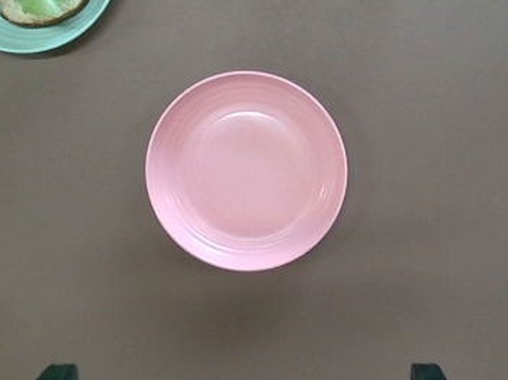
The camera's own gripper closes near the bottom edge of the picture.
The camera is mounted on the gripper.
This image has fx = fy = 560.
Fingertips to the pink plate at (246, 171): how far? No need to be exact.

It's 0.41 meters.

